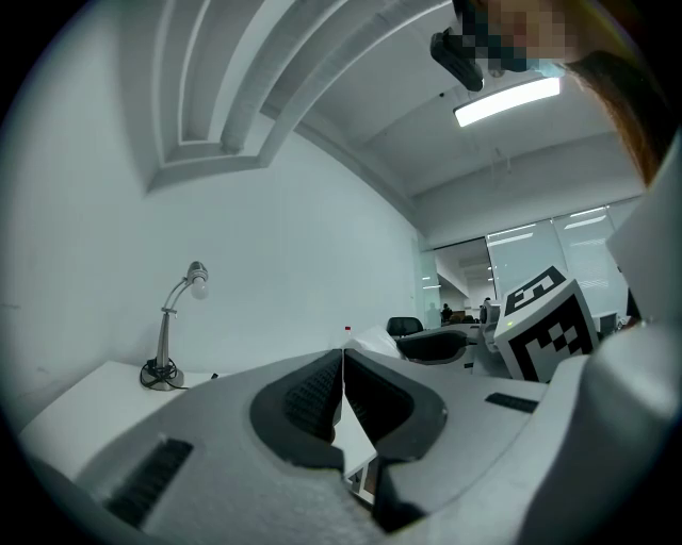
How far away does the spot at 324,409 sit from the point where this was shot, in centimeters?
7.6
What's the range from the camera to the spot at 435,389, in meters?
0.052
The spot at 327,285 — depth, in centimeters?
98.4
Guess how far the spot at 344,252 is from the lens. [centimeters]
113.4
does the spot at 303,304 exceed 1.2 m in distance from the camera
no
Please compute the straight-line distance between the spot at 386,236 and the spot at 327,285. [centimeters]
91.5
